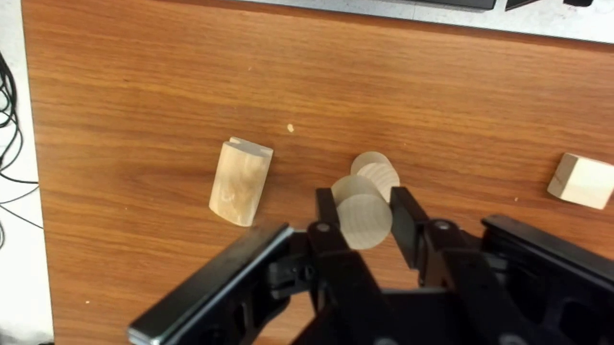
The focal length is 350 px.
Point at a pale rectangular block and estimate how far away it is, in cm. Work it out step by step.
Location: (581, 185)
Edges: (576, 203), (588, 158)
Size in the image = √((588 − 576)² + (203 − 158)²) = 47 px
Physical size ≈ 3.1 cm
Distance from the camera = focal length × physical size ÷ size in the image = 350 × 3.1 ÷ 47 = 23.1 cm
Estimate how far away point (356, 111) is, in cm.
24.3
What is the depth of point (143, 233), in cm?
28.0
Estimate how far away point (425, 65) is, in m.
0.23
